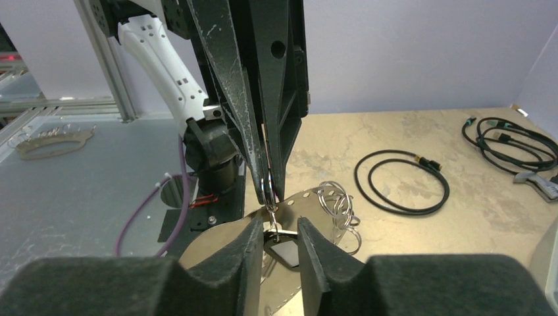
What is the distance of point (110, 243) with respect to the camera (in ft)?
1.425

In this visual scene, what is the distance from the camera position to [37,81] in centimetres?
85.5

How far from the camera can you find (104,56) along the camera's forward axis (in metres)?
0.612

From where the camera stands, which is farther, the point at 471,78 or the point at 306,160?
the point at 471,78

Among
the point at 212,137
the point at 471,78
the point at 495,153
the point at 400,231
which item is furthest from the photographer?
the point at 471,78

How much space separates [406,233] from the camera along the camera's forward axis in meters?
0.452

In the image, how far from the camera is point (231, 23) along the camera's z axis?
5.90 inches

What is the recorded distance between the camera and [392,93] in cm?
74.3

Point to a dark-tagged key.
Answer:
[281, 252]

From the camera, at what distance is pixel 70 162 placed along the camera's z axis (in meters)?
0.582

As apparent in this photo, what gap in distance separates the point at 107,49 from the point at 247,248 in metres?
0.685

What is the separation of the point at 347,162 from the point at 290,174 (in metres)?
0.124

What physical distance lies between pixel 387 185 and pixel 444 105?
1.308 ft

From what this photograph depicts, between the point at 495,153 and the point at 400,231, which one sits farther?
the point at 495,153

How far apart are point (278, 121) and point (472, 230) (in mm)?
447

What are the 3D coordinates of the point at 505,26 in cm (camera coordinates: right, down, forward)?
(51.8, -31.7, 66.1)

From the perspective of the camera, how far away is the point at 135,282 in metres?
0.032

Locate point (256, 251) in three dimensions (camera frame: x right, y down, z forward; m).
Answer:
(-0.010, 0.031, 0.100)
